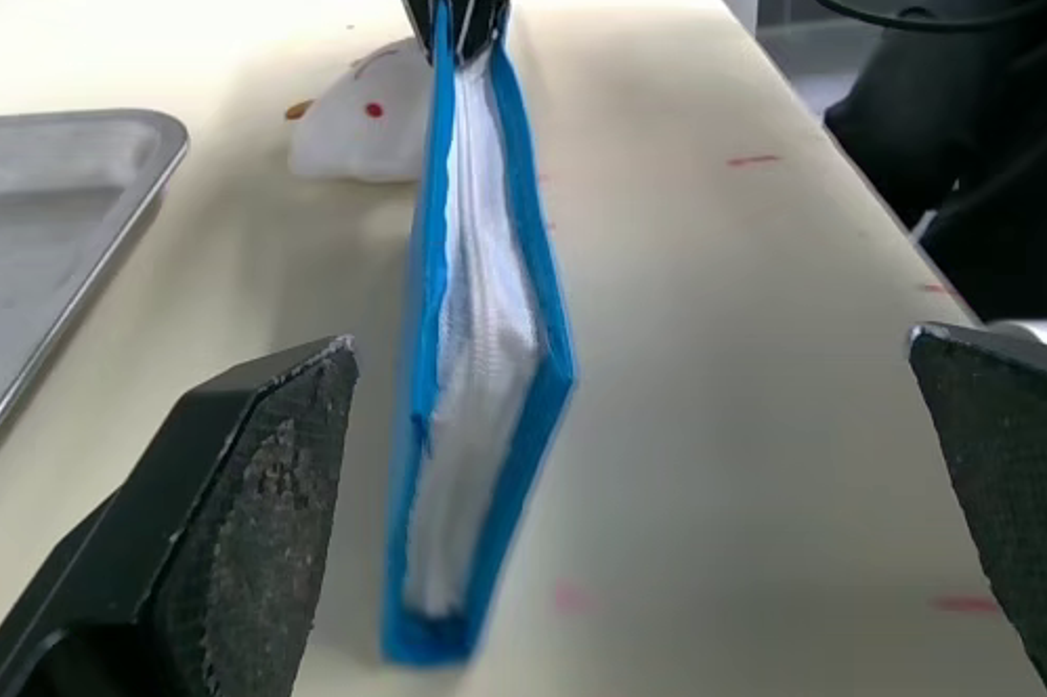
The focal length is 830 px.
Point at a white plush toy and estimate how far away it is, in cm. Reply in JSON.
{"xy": [366, 133], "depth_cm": 32.1}
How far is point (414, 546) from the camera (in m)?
0.15
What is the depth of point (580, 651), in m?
0.17
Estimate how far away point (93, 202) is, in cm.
34.3
